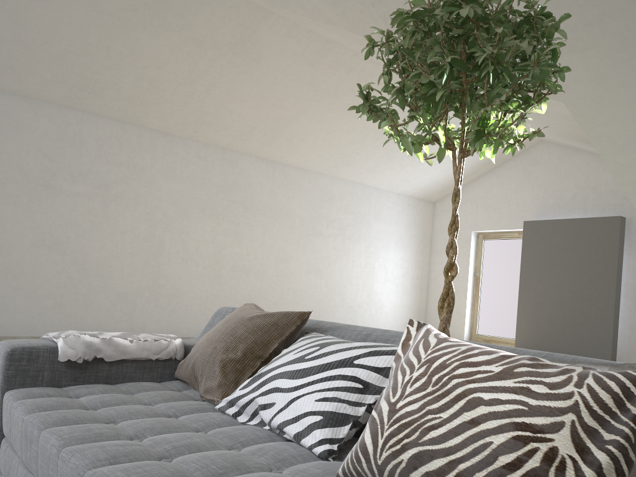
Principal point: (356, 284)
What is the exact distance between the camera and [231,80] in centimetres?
670

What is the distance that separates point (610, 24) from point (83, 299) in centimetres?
635

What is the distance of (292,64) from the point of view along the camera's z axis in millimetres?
6629

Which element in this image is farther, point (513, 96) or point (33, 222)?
point (33, 222)

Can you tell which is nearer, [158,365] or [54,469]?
[54,469]

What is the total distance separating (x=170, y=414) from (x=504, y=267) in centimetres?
920

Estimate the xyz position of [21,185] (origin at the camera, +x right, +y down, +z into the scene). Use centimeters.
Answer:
(-386, -114, 636)

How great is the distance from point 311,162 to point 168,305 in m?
3.20

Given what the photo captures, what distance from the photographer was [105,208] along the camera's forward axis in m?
6.99

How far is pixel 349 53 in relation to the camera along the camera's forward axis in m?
6.62

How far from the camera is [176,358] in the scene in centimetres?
212

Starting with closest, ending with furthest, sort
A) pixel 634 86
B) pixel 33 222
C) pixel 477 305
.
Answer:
pixel 634 86 < pixel 33 222 < pixel 477 305

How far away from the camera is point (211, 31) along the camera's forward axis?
5916mm

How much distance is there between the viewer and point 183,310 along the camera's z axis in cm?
774

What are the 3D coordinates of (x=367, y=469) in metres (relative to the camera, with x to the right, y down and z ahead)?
(0.02, 0.35, 1.03)

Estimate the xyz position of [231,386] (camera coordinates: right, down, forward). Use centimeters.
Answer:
(-39, 32, 172)

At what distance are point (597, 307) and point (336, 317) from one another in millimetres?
4196

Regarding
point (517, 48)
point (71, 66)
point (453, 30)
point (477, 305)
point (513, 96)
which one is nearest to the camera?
point (517, 48)

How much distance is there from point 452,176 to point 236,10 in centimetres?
553

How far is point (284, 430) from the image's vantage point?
1.36 metres

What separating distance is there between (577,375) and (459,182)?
1.27 m

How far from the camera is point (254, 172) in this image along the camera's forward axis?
8419mm
